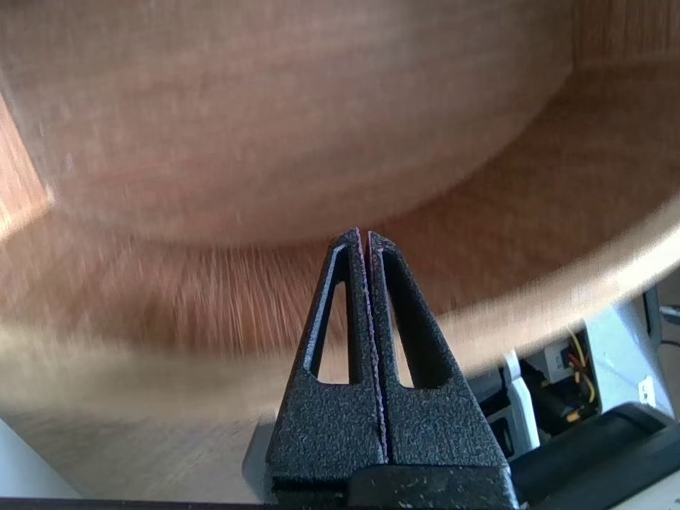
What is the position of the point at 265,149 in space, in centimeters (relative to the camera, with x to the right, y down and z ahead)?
(-3.4, -4.7, 20.8)

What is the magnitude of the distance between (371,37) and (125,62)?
103 mm

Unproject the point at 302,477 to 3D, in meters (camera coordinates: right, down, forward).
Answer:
(-0.006, 0.032, 0.067)

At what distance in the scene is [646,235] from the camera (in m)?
0.14

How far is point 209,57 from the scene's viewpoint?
19.0cm

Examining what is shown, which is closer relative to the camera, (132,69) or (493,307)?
(493,307)

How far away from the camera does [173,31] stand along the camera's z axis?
7.18 inches

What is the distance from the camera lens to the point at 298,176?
0.21 m

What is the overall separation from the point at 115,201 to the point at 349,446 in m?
0.16

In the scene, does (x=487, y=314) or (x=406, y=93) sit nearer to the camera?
(x=487, y=314)

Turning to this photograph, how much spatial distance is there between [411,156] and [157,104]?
0.12 meters

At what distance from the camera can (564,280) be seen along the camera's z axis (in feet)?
0.45

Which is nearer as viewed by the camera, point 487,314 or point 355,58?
point 487,314

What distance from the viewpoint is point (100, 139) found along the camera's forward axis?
0.18 m

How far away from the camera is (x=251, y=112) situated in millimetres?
202

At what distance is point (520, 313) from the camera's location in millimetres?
133

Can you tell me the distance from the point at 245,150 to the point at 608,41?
0.17 m
